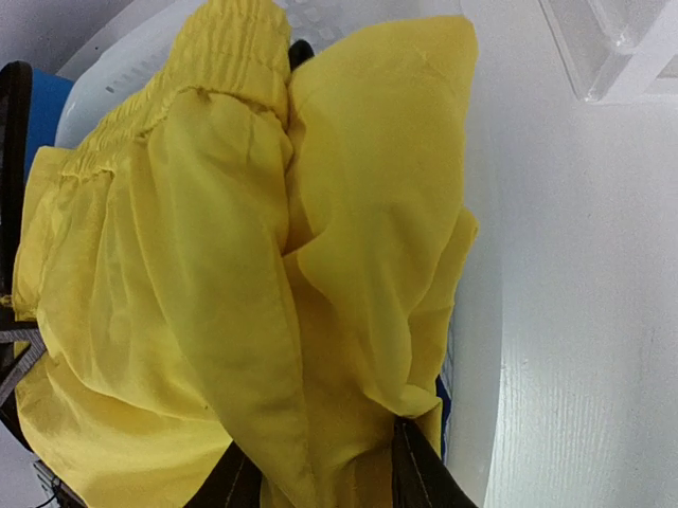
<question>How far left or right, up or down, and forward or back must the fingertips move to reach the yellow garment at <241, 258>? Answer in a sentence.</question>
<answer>Move 2.3 cm to the left, 4.5 cm up and 2.4 cm forward.</answer>
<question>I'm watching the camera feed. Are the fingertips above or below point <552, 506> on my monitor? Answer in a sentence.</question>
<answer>The fingertips appear above point <552, 506> in the image.</answer>
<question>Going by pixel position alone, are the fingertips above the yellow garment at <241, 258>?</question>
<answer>No.</answer>
